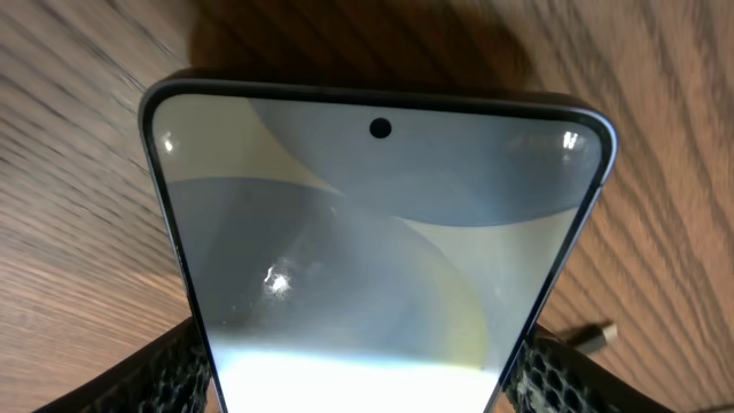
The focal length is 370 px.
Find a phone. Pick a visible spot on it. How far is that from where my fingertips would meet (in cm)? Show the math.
Where the fingertips would meet: at (364, 339), depth ≈ 9.5 cm
Phone: at (375, 211), depth ≈ 6.5 cm
Forward = object depth - fingertip depth = 6.5 - 9.5 = -3.0 cm
Right of the fingertips ≈ 0.2 cm
Down from the fingertips ≈ -3.3 cm
Total distance = √(forward² + right² + down²) = √((-3.0)² + 0.2² + (-3.3)²) = 4.5 cm
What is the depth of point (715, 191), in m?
0.106
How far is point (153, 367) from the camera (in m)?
0.068
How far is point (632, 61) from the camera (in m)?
0.075
